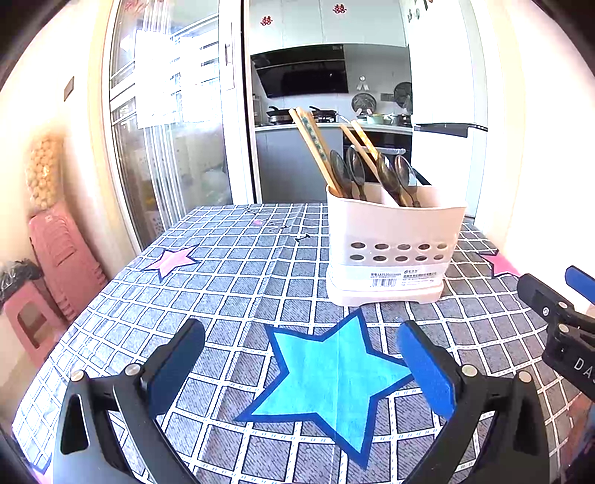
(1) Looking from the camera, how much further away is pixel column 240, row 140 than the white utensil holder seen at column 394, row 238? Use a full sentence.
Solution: Compared with the white utensil holder seen at column 394, row 238, pixel column 240, row 140 is farther from the lens by 326 mm.
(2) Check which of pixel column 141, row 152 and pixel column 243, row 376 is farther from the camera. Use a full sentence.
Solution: Looking at pixel column 141, row 152 and pixel column 243, row 376, the one further back is pixel column 141, row 152.
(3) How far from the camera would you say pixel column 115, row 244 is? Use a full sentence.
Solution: From the lens, pixel column 115, row 244 is about 857 mm away.
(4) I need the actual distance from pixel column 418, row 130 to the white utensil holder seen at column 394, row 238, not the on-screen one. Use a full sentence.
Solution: In the real scene, pixel column 418, row 130 and the white utensil holder seen at column 394, row 238 are separated by 1221 mm, point to point.
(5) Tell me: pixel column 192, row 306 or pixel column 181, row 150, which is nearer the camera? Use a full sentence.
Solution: Of pixel column 192, row 306 and pixel column 181, row 150, the shallower in depth is pixel column 192, row 306.
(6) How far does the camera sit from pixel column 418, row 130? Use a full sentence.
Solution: The camera is separated from pixel column 418, row 130 by 1039 mm.
